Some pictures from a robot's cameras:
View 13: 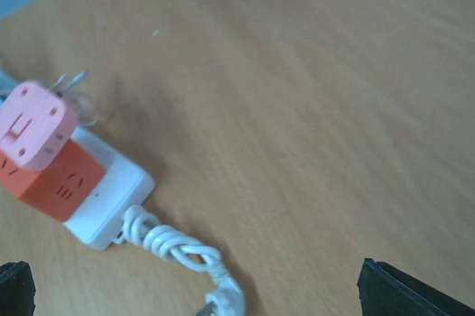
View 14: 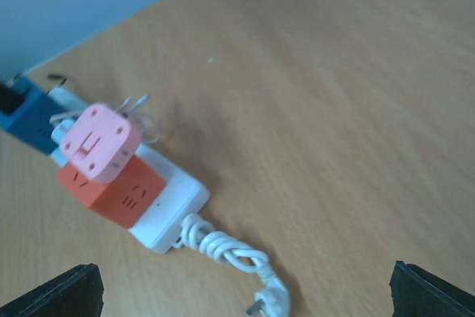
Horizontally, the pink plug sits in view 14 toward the left.
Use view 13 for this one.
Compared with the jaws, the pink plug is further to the left in the image.
